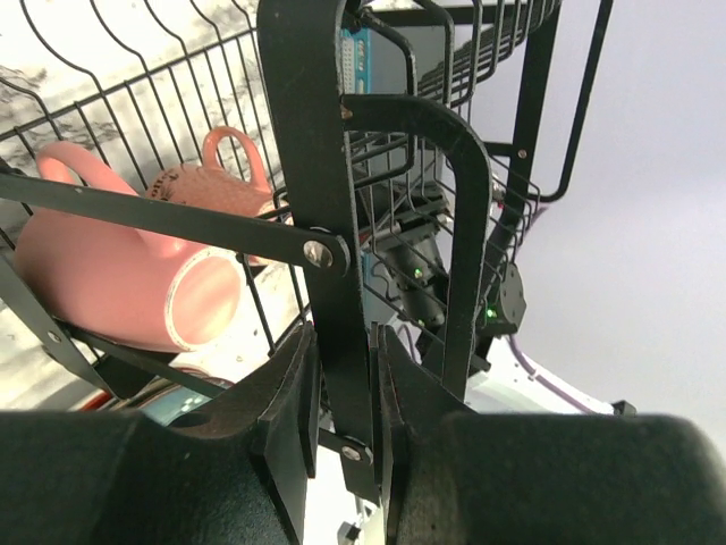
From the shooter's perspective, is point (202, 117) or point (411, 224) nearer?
point (202, 117)

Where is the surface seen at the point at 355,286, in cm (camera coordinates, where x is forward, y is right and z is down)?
(11.8, -0.3, 0.2)

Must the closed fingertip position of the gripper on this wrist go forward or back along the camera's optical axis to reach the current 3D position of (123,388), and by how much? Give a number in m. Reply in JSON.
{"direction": "forward", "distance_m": 0.147}

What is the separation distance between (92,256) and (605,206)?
0.74 metres

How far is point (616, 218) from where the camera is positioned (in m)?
0.73

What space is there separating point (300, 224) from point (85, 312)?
0.19 metres

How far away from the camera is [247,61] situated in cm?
38.8

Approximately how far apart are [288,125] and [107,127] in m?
0.26

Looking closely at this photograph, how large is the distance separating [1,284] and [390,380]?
251 millimetres

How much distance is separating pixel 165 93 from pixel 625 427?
367 millimetres

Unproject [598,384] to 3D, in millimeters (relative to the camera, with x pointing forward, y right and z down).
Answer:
(880, 462, 212)

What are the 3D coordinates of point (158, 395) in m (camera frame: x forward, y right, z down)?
(0.305, -0.144, 0.081)

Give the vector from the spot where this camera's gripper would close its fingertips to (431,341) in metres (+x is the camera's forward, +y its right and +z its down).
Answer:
(0.332, 0.077, 0.049)

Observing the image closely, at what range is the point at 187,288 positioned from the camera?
248 millimetres

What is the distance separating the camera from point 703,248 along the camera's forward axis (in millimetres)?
688

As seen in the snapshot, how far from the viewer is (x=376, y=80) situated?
20.03 inches

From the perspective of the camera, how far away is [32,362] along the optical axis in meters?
0.29

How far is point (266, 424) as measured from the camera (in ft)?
0.23

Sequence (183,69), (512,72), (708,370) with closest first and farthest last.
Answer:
(183,69)
(512,72)
(708,370)

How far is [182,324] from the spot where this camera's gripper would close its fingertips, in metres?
0.14

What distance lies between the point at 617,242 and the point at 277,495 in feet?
2.65

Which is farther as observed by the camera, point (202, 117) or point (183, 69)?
point (202, 117)

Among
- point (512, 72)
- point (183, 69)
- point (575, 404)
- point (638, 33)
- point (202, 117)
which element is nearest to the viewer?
point (183, 69)

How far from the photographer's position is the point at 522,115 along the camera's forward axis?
1.179 feet

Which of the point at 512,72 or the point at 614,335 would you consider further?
the point at 614,335

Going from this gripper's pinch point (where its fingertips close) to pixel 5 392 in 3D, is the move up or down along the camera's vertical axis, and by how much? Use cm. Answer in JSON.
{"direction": "down", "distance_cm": 5.3}

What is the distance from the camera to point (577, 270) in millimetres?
797
